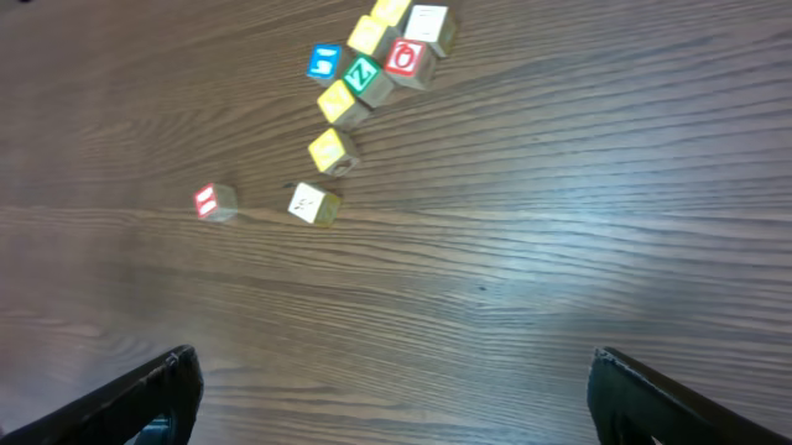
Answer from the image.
If the camera image were mistakenly flipped horizontally, would the yellow-faced cube @ (334, 153) appear to the right or left of the gripper?
=> right
Judging by the camera image, is 'the gripper is not to the left of the yellow-faced cube @ (334, 153)' false or true?
=> true
